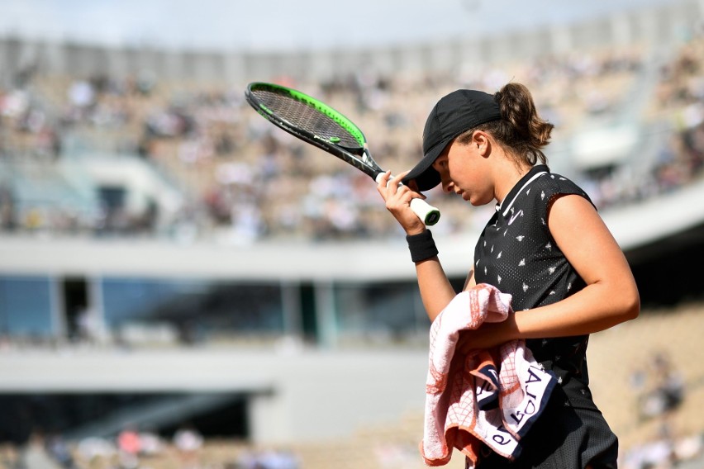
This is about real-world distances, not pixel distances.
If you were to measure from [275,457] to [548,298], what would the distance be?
1739 centimetres

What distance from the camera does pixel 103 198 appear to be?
2616cm

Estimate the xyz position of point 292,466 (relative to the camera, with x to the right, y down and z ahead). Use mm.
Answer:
(-1052, 4069, 19766)

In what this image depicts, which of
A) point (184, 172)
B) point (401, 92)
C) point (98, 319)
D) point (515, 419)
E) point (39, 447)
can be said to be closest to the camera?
point (515, 419)

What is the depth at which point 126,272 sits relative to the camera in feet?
81.2

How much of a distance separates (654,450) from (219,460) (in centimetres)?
809

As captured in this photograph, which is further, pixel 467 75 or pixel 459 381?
pixel 467 75

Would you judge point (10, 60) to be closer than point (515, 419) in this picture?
No

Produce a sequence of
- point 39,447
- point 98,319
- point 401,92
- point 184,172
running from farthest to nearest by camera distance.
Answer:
point 401,92 → point 184,172 → point 98,319 → point 39,447

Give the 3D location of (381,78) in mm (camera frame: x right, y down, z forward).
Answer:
(941, -5025, 36125)

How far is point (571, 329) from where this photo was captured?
2596 millimetres

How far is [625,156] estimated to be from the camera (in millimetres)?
25031

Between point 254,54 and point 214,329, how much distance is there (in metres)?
15.1

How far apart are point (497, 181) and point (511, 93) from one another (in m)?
0.22

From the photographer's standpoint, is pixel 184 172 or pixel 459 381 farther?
pixel 184 172

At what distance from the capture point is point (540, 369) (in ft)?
8.69

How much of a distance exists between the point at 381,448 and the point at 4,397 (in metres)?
7.86

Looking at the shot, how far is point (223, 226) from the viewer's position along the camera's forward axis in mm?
25875

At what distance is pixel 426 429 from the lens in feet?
9.00

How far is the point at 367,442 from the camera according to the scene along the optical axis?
21234 millimetres

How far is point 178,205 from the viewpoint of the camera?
89.7 ft

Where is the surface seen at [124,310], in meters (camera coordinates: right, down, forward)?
(-4.87, 1.62, 24.06)

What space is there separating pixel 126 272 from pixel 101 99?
794 cm
